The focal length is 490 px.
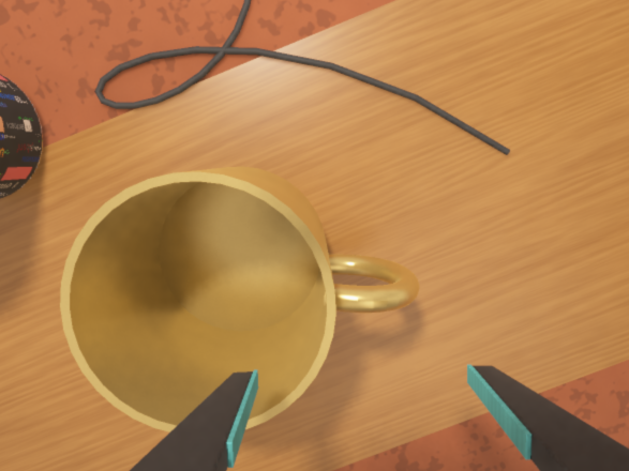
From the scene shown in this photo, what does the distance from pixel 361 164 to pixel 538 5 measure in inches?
4.58

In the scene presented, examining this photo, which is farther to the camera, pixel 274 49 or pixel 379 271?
pixel 274 49

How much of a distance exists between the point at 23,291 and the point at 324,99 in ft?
0.620

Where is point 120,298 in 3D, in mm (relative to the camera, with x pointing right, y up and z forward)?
(-80, -26, 203)

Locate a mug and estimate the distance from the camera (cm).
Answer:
[210,292], 25.9 cm

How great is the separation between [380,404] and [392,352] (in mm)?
31

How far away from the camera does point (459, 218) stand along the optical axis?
25.8cm

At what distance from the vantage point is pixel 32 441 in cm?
27.6

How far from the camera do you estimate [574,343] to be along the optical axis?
10.61 inches

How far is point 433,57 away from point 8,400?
0.293 meters

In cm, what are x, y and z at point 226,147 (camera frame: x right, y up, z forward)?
(-4.5, 4.5, 25.2)

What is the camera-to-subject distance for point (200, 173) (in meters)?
0.155

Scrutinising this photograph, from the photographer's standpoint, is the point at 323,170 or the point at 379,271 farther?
the point at 323,170

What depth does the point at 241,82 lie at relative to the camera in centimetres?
24.7

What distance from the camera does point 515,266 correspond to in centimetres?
26.2

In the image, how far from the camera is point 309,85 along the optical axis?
24.7 cm

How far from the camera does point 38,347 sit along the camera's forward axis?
26.8cm
